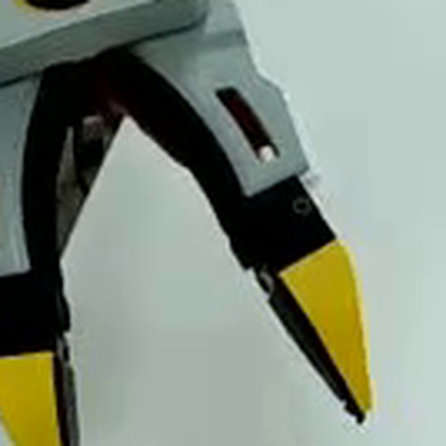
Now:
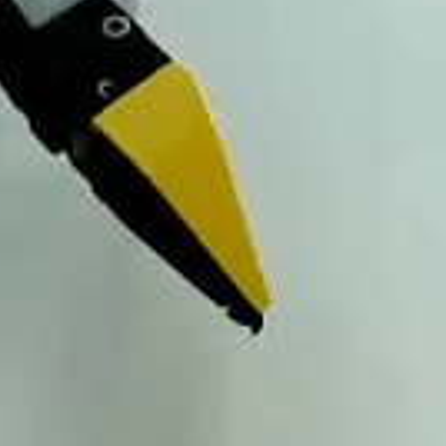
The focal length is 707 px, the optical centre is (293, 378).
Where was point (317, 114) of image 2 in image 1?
[425, 267]
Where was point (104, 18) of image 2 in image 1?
moved
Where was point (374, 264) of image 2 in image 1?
out of view
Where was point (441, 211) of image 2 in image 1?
out of view
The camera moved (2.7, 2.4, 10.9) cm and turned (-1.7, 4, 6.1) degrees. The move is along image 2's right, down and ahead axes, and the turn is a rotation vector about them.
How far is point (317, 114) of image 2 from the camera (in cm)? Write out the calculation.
In image 1: (425, 267)
Lens distortion: too large to triangulate
Depth ~ 24.9 cm
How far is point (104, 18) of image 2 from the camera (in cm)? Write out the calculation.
In image 1: it moved, so can't triangulate
Depth ~ 11.8 cm
